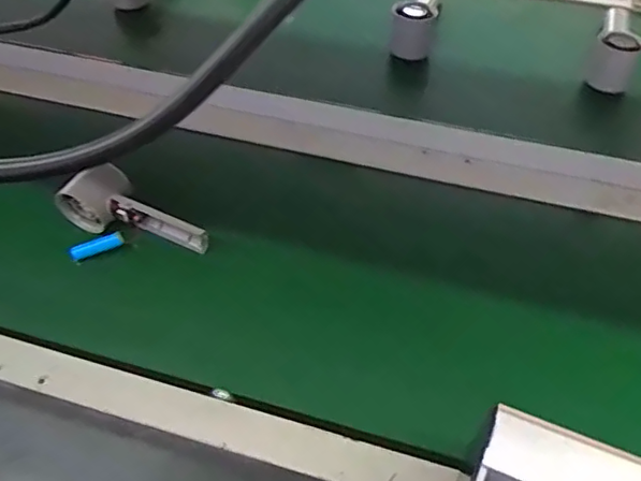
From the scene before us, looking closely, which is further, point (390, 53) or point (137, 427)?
point (390, 53)

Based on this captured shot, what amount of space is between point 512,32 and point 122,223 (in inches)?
23.54

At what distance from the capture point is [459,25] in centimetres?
86.2

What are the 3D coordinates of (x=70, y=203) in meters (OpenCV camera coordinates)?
(-0.250, -0.037, 0.617)

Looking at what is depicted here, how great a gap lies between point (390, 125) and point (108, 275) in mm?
346

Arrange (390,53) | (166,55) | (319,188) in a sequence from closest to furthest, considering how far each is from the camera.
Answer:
(319,188), (390,53), (166,55)

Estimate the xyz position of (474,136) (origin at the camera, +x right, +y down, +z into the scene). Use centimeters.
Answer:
(17.0, -11.5, 68.2)

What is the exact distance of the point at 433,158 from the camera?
69.5 centimetres

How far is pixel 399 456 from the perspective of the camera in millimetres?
499

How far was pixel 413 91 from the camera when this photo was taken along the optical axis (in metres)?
0.833

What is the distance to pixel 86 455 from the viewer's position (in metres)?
0.513

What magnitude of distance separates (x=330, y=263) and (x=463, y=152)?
0.195 meters

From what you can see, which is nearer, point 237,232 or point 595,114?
point 237,232

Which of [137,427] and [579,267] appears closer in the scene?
[137,427]

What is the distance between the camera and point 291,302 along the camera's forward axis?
64.4cm

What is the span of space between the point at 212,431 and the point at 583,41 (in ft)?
2.363

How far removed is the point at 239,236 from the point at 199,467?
233 mm

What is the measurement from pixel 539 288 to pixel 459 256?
93 millimetres

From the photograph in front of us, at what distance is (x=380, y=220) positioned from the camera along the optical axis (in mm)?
655

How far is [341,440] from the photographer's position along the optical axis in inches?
20.00

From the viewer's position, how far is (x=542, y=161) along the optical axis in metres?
0.668

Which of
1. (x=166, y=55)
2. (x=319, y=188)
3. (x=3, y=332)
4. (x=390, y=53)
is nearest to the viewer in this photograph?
(x=3, y=332)

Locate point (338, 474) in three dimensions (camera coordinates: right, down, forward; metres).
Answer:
(0.015, 0.188, 0.492)
